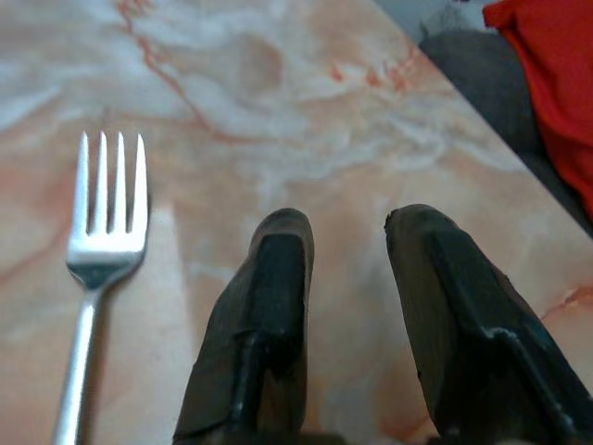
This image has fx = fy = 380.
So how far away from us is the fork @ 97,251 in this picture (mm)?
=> Approx. 122 millimeters
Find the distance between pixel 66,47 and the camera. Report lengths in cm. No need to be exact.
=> Approx. 19 centimeters
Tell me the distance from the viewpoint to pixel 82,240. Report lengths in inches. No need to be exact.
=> Approx. 5 inches
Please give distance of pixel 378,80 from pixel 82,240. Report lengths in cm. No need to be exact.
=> Approx. 19 centimeters
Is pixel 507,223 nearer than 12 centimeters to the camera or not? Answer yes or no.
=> No
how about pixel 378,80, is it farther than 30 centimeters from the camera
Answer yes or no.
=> No
